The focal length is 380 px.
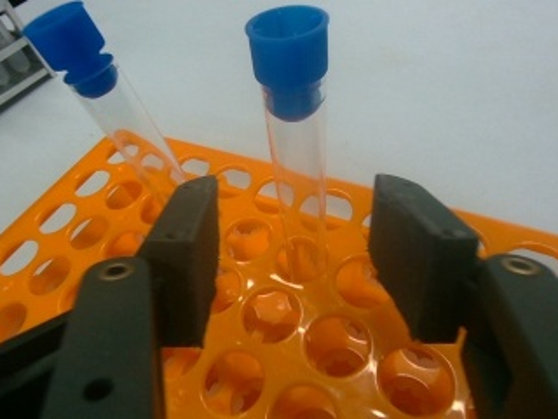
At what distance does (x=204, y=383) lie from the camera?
0.366 ft

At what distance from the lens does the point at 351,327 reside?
117 mm

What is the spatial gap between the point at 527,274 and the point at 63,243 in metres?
0.160

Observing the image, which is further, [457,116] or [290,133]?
[457,116]

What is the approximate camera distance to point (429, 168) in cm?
21.0

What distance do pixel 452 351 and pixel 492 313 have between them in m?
0.038

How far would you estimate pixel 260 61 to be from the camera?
0.250 ft

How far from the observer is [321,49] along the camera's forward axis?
7.4 cm

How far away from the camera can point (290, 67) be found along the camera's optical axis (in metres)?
0.074

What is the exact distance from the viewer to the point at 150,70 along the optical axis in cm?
33.9

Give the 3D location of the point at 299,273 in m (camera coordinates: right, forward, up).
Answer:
(0.007, 0.127, -0.021)

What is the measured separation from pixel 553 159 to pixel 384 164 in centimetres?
8.4

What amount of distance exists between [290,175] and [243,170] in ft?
0.218

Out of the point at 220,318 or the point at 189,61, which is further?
the point at 189,61

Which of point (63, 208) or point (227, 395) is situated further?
point (63, 208)

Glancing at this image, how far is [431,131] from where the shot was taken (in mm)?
228

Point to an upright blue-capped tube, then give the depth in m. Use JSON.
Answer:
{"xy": [292, 131], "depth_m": 0.089}

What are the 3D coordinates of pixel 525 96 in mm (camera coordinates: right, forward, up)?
(150, 233, 68)
